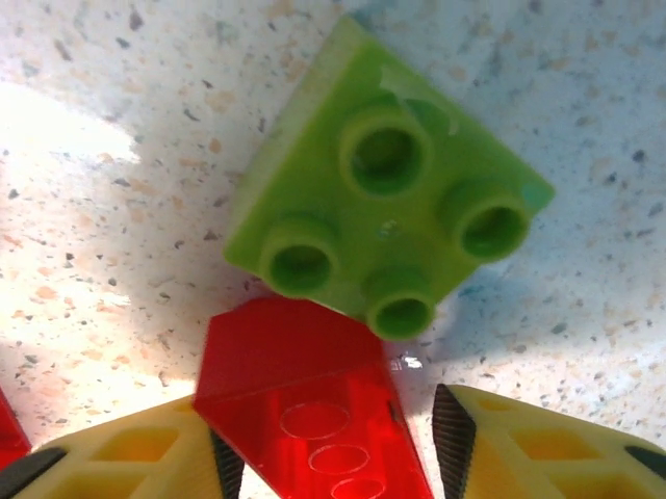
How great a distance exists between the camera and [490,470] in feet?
0.202

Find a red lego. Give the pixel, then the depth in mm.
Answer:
(313, 399), 68 mm

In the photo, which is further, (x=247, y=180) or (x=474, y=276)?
(x=474, y=276)

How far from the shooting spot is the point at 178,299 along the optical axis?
0.081 metres

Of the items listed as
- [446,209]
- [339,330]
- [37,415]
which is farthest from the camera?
[37,415]

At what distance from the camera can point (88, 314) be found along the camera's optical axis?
82 mm

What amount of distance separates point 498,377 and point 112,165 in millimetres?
102

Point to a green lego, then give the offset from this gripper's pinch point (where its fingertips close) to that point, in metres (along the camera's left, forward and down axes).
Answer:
(385, 222), offset (-0.005, -0.043, -0.038)

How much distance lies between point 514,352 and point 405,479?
0.041m

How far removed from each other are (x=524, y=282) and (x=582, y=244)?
0.013 m

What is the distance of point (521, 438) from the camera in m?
0.069

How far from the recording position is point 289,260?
5.1 centimetres

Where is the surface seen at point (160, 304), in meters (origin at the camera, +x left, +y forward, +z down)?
(0.035, 0.082, 0.010)

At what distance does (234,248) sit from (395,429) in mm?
48

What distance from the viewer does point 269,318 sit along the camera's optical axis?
76 millimetres

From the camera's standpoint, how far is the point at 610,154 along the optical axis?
70 millimetres

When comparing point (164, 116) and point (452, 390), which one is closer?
point (164, 116)

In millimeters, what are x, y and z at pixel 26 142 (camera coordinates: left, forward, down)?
(46, 60, -17)

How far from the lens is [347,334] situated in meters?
0.069
